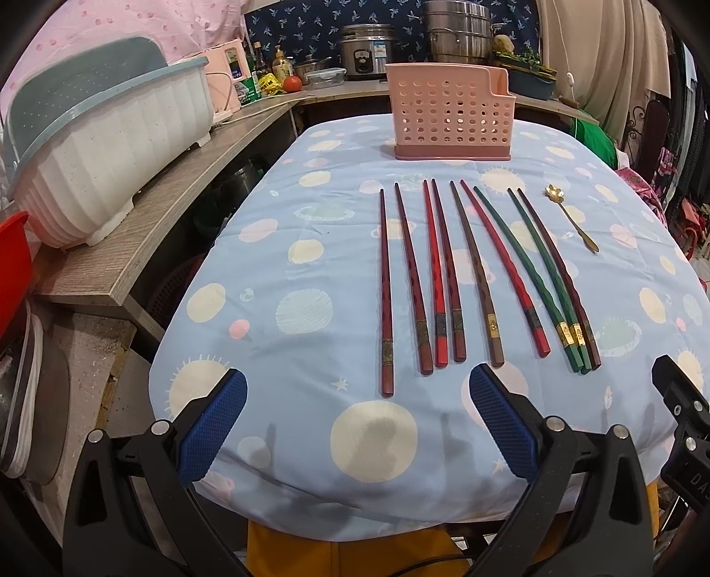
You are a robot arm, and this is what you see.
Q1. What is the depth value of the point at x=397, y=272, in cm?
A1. 22.5 cm

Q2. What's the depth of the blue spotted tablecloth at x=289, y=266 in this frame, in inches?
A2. 9.8 in

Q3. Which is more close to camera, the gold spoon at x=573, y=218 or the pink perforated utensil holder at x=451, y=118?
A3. the gold spoon

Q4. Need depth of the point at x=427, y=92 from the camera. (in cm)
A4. 28.1 cm

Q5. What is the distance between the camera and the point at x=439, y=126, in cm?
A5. 31.8 cm

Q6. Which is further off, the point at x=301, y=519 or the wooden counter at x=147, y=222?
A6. the wooden counter at x=147, y=222

